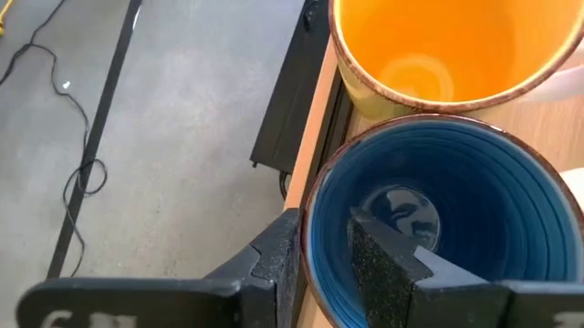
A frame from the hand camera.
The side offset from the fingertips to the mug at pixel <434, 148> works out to 45 mm to the right.
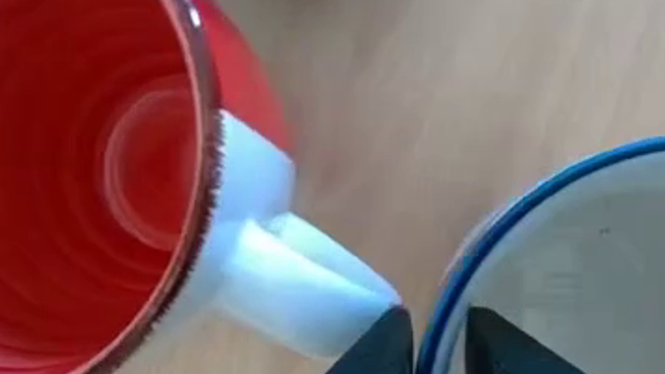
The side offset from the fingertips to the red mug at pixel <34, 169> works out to 94 mm to the left.
